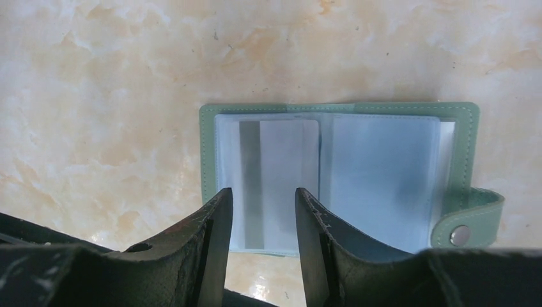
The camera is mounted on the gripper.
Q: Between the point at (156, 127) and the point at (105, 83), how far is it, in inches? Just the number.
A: 2.0
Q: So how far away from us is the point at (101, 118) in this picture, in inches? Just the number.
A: 8.0
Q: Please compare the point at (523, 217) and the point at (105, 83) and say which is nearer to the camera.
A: point at (523, 217)
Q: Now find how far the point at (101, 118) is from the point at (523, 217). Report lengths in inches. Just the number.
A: 11.2
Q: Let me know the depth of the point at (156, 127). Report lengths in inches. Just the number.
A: 7.7
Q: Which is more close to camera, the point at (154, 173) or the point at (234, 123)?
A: point at (234, 123)
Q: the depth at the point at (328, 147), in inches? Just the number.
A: 6.7
